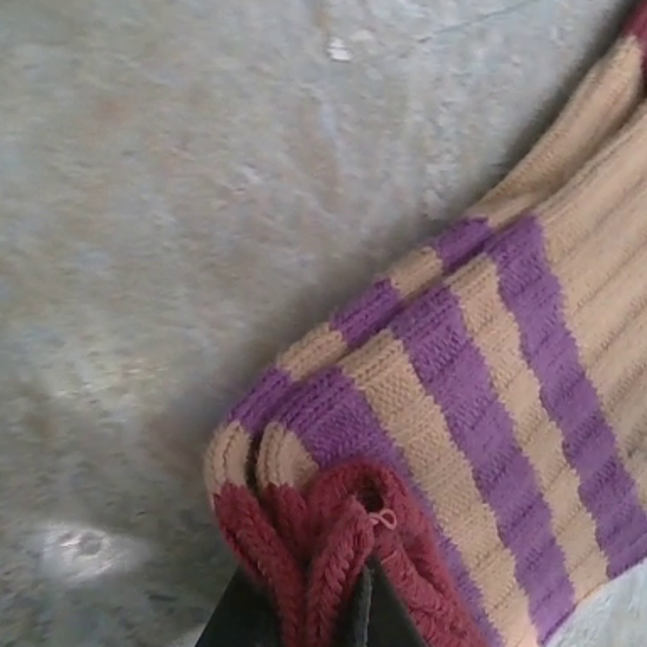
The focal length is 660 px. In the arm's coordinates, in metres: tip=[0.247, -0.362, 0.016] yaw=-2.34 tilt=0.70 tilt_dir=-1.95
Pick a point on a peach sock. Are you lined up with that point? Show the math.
Peach sock: pixel (570, 290)
Going straight down, the gripper lands at: (273, 548)
Gap right in the image: about 0.059 m
Gap up in the image: about 0.036 m
Image right, in the arm's axes = (cos(yaw), sin(yaw)) = (cos(-2.34), sin(-2.34)) = (-0.696, -0.718)
Image up, in the arm's axes = (-sin(yaw), cos(yaw)) = (0.718, -0.696)
Move = gap right * image right + gap up * image up = 0.059 * (-0.696, -0.718) + 0.036 * (0.718, -0.696) = (-0.015, -0.067) m
New position = tip + move = (0.247, -0.362) + (-0.015, -0.067) = (0.232, -0.429) m
Distance to move = sqrt((-0.015)^2 + (-0.067)^2) = 0.069 m
Lined up (within 0.02 m)? 0.069 >= 0.02, so no
